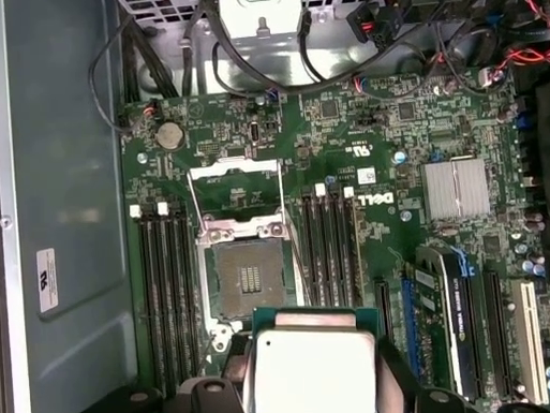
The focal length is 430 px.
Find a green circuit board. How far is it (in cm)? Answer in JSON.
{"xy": [359, 193], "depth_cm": 32.1}
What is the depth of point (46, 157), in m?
0.214
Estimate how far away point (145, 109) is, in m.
0.312
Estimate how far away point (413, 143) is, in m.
0.322
